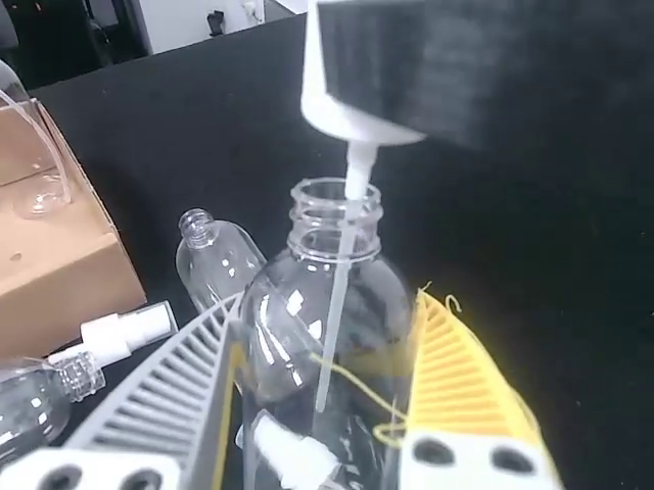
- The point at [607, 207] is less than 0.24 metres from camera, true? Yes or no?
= no
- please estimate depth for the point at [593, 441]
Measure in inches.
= 8.2
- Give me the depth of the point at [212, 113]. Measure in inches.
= 16.0
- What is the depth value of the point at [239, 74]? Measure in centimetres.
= 45.6
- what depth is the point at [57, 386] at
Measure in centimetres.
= 21.4
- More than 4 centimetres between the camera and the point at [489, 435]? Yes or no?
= yes
